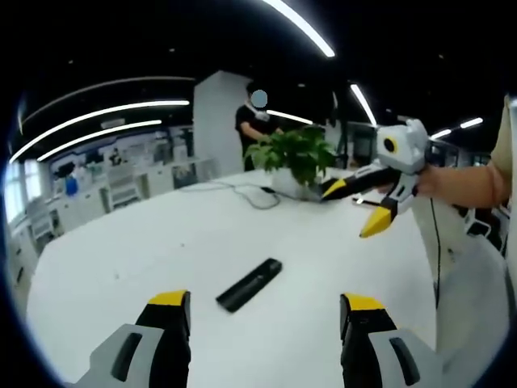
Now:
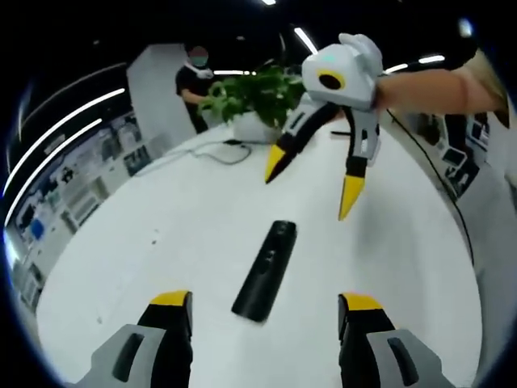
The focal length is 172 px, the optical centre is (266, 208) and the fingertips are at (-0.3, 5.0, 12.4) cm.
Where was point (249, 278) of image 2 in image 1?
[234, 286]
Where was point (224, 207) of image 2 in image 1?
[241, 239]
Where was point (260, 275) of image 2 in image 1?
[244, 286]
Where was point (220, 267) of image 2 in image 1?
[221, 276]
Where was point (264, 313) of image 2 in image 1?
[237, 308]
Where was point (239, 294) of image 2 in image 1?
[224, 292]
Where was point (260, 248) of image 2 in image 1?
[252, 271]
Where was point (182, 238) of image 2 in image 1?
[202, 251]
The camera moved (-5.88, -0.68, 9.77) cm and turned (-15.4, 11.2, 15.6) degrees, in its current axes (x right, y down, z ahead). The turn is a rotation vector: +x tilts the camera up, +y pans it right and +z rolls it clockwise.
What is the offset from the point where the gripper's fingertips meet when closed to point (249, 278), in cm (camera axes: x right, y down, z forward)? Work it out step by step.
In image 1: (234, 286)
Lens distortion: too large to triangulate
Depth by eye ≈ 19.5 cm
Right of the camera ≈ -2.1 cm
Down from the camera ≈ 8.4 cm
Offset = (right, down, depth) - fingertips = (-2.1, 8.4, 19.5) - (-0.3, 5.0, 12.4) = (-1.8, 3.4, 7.1) cm
Between the fingers? no
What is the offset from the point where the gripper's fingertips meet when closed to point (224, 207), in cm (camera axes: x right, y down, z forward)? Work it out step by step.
In image 1: (241, 239)
Lens distortion: small
With the camera's turn undone = (241, 239) rotated by (15.4, -11.2, -15.6) degrees = (210, 204)
Disparity in x = 210 - 224 = -14 px
Pixels from centre = 210 - 266 = -56 px
Depth = (focal length · move right - pixels from centre · move ahead) / disparity = (172 · (-5.88) - (-56) · 9.77) / (-14) = (-1011.36 - (-547.12)) / (-14) = -464.24 / (-14) = 33.2 cm
Right of the camera ≈ -8.4 cm
Down from the camera ≈ -0.3 cm
Offset = (right, down, depth) - fingertips = (-8.4, -0.3, 33.2) - (-0.3, 5.0, 12.4) = (-8.1, -5.3, 20.8) cm
Between the fingers? no
